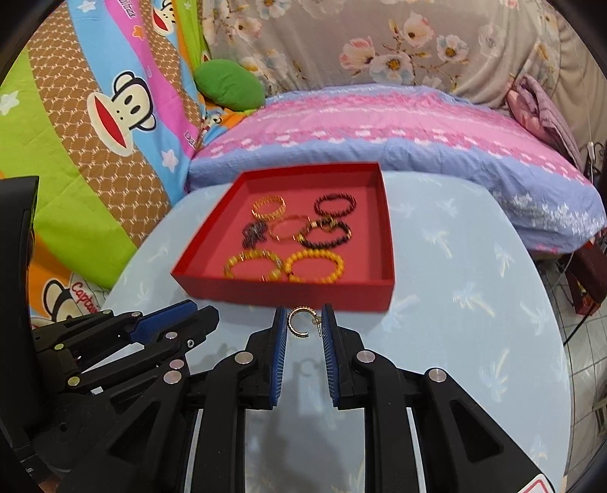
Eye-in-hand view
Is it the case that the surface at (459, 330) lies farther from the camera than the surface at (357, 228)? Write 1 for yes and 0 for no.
0
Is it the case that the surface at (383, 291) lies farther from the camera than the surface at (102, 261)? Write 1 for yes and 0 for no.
0
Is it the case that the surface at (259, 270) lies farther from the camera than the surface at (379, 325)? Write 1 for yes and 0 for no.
1
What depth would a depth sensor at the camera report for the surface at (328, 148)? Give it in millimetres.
451 millimeters
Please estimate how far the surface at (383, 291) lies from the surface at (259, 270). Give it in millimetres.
156 millimeters
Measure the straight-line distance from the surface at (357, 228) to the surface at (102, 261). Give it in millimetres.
451 millimeters
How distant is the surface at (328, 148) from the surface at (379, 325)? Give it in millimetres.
374 millimeters
